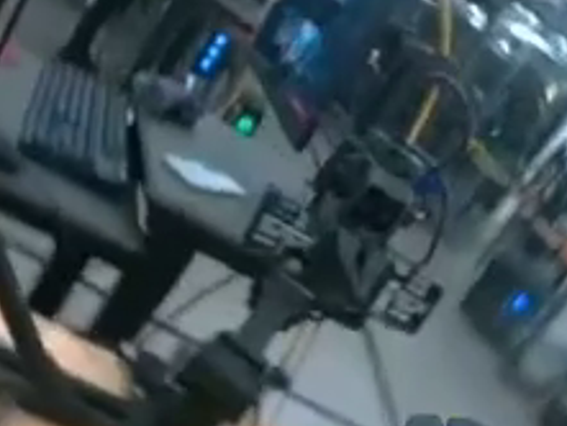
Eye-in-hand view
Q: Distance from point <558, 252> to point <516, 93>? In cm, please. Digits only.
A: 88
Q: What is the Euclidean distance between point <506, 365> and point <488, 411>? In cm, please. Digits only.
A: 37
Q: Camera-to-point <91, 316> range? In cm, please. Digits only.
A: 121
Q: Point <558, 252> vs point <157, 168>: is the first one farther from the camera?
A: yes
